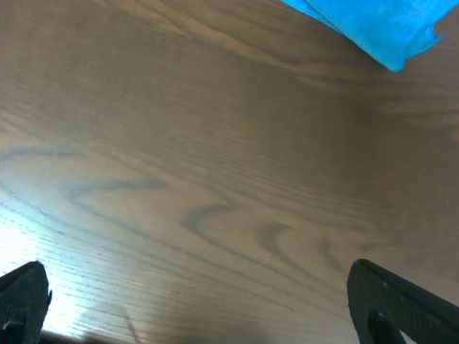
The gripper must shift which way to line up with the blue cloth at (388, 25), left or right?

right

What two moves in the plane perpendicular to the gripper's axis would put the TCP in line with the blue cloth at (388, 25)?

right by 22.9 centimetres and up by 7.7 centimetres

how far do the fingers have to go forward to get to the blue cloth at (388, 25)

33.3 centimetres

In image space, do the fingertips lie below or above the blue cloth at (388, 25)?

below

